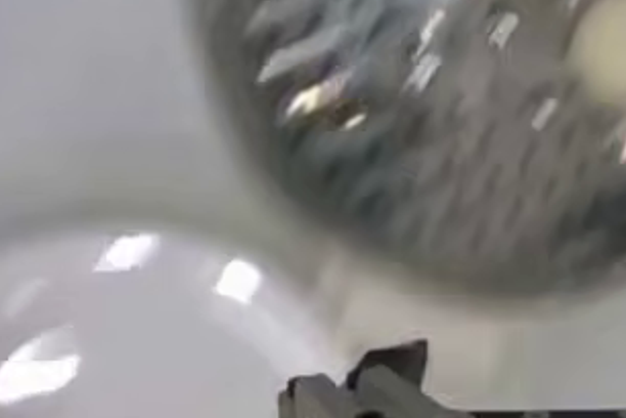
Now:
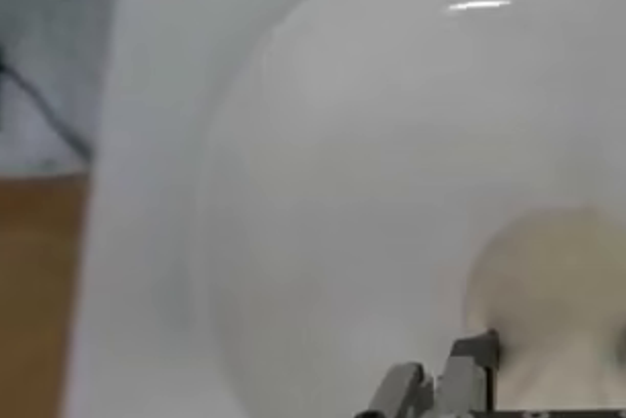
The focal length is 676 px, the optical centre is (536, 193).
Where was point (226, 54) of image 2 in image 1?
out of view
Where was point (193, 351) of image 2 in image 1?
out of view
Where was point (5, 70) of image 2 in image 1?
out of view
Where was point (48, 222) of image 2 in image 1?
out of view
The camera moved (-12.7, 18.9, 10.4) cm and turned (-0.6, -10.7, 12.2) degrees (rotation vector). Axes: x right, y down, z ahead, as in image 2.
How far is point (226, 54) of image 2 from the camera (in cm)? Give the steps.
Same point in image 1: out of view, so can't triangulate
Estimated depth: about 34.1 cm
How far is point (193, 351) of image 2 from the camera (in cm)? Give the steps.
Same point in image 1: out of view, so can't triangulate
Estimated depth: about 33.2 cm
